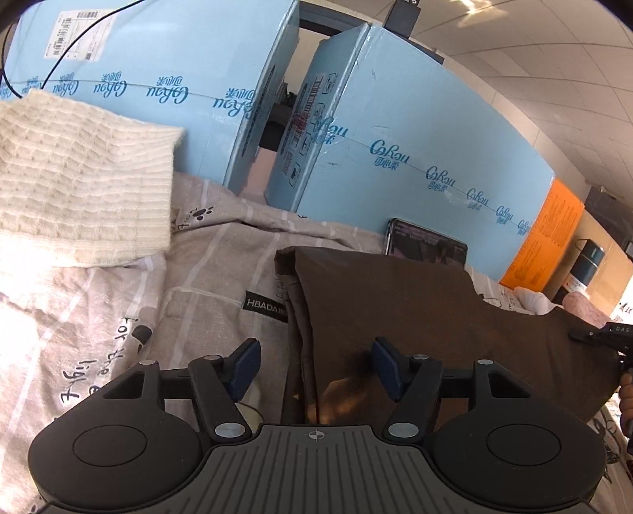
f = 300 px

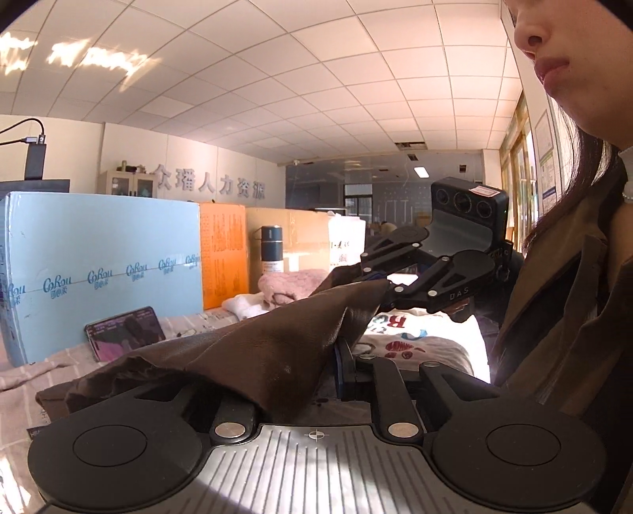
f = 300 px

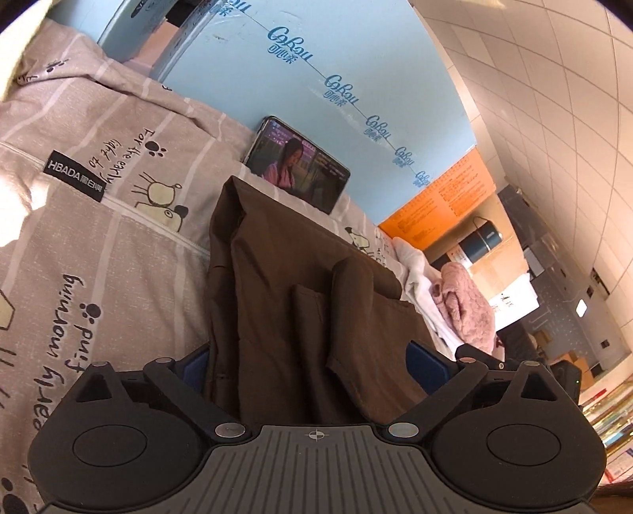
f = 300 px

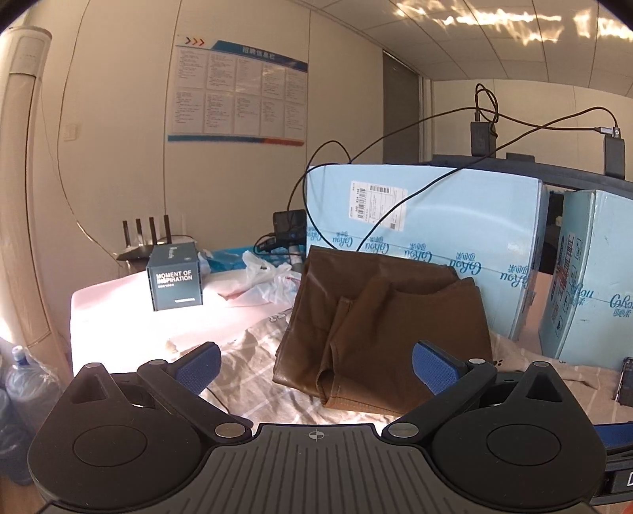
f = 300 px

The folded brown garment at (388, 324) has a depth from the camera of 339 mm.
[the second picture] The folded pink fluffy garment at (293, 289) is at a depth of 668 mm.
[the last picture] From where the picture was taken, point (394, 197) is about 481 mm away.
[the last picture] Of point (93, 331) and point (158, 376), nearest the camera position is point (158, 376).
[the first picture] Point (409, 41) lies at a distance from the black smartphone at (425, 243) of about 284 mm.
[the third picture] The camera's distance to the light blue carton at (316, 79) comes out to 271 mm.
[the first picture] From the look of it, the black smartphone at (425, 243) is 386 mm from the camera.
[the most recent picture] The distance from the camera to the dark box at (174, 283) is 536 mm.
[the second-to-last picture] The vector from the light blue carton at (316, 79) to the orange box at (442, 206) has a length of 462 mm.
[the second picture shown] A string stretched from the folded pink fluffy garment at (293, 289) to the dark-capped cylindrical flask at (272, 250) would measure 231 mm.
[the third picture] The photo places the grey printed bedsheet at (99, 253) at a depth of 120 mm.
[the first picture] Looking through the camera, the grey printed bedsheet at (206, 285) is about 201 mm away.
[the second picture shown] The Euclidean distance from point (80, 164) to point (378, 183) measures 5165 mm.
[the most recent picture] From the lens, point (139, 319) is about 488 mm away.
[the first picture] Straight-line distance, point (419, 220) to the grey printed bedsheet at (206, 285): 293 mm.
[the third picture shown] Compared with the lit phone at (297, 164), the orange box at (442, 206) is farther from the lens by 290 mm.
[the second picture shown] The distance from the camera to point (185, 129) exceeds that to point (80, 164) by 1138 mm.
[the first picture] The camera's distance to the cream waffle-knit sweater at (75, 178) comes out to 179 mm.
